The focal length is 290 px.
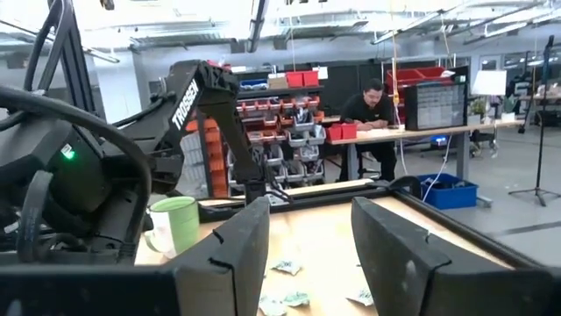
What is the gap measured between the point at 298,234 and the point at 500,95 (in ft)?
9.178

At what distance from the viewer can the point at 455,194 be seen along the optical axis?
8.454 feet

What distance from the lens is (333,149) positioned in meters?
2.602

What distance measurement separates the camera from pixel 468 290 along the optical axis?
49 mm

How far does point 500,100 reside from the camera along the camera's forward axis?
2647 mm

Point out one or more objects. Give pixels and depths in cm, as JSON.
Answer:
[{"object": "person", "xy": [372, 104], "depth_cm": 259.0}]

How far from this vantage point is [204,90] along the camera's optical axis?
0.464 m

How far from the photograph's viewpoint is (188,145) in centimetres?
261.1

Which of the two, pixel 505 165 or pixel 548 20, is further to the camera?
pixel 548 20

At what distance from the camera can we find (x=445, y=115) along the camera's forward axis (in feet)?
8.033

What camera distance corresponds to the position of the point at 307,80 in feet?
7.835

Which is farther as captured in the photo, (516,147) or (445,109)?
(516,147)

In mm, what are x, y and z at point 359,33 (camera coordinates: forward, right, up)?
(4744, 1304, 2119)

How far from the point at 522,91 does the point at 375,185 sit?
16.322 feet

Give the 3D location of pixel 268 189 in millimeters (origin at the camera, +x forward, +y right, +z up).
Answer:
(741, -35, -75)

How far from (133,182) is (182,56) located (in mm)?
5222

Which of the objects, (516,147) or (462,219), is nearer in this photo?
(462,219)

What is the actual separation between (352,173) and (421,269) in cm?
266.8
